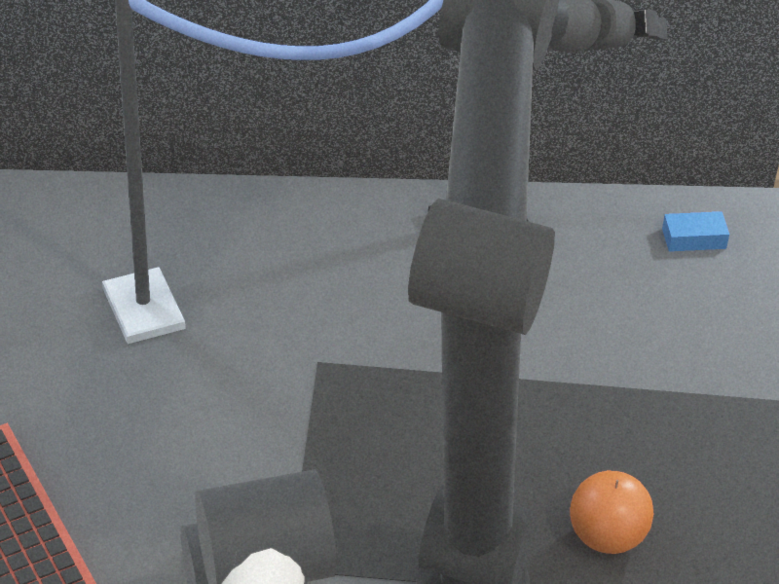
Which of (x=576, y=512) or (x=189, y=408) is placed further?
(x=189, y=408)

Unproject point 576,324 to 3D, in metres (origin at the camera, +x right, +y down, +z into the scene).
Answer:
(0.201, 0.035, 2.159)

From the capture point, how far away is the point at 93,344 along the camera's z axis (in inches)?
83.13

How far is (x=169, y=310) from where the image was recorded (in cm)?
212.9

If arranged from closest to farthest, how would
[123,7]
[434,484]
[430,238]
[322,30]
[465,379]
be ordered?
[430,238], [465,379], [123,7], [434,484], [322,30]

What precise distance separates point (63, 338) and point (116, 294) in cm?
7.4

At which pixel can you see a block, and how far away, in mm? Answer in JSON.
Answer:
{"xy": [695, 231], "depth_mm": 2238}

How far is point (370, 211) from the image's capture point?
2.274 metres

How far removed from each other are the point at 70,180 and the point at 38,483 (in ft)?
1.504

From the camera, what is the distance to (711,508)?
1.983 metres

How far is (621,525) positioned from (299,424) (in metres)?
0.354

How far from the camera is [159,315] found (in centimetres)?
212.3

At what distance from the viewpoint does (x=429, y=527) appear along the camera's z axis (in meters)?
1.797

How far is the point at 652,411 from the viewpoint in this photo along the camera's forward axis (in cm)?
207.2

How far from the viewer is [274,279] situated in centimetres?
219.0

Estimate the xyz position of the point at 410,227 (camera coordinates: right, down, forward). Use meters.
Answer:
(0.023, -0.072, 2.258)

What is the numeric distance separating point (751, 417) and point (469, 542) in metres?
0.436

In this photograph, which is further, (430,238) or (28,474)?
(28,474)
